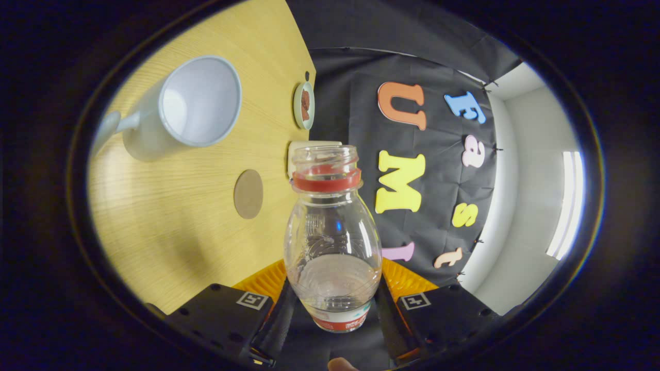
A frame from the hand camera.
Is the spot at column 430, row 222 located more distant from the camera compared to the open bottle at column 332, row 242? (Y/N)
Y
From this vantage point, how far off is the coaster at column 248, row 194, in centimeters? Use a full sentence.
The coaster at column 248, row 194 is at a depth of 28.7 cm.
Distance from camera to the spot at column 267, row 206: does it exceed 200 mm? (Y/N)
Y
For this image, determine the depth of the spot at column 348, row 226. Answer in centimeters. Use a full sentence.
The distance between the lens and the spot at column 348, row 226 is 8.7 cm.
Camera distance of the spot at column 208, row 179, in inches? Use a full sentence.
The spot at column 208, row 179 sits 7.2 in from the camera.
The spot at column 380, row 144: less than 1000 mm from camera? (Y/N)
Y
